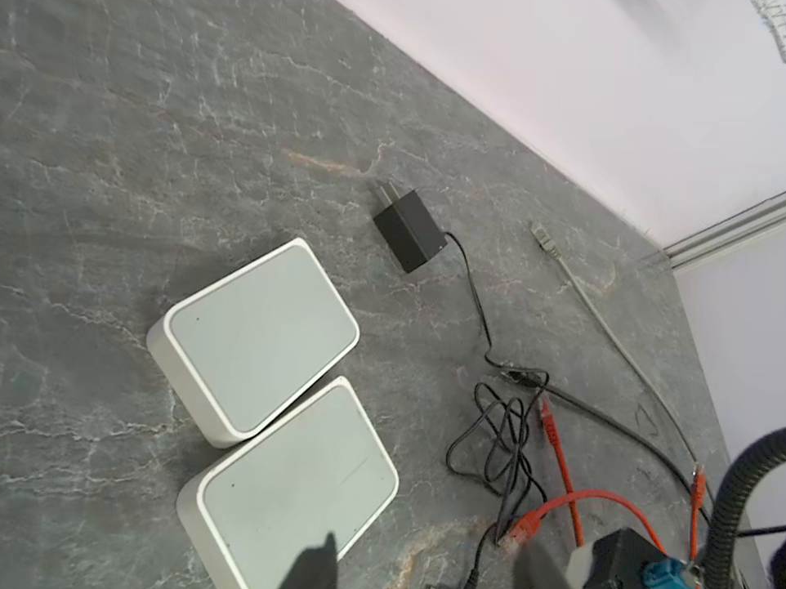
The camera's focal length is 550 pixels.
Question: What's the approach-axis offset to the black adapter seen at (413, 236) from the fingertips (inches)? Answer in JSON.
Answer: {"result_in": 12.3}

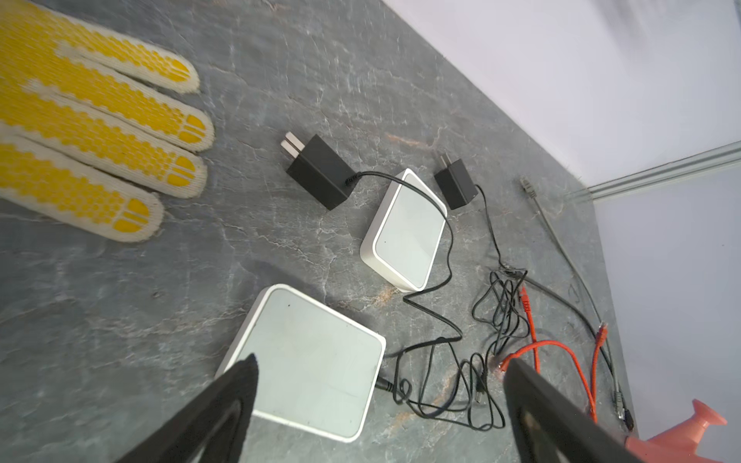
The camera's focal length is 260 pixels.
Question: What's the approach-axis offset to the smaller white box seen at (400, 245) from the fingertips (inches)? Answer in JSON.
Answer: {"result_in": 6.0}

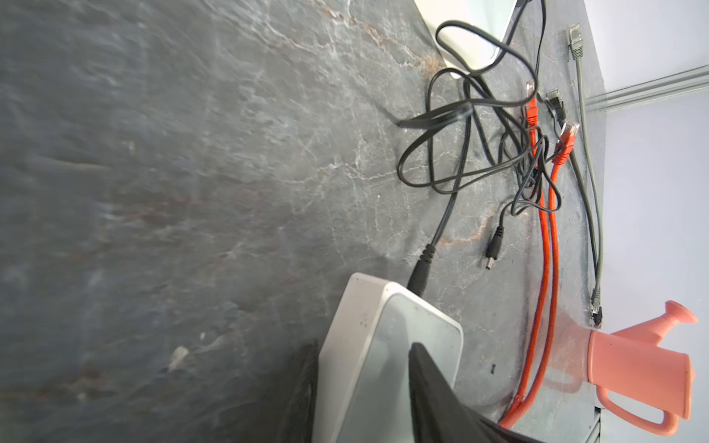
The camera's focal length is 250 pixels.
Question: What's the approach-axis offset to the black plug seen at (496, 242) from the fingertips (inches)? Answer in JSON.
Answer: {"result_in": 4.2}

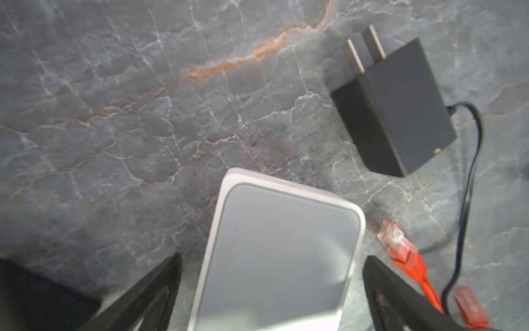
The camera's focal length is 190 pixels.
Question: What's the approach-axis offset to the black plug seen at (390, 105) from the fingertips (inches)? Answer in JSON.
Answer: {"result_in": 0.8}

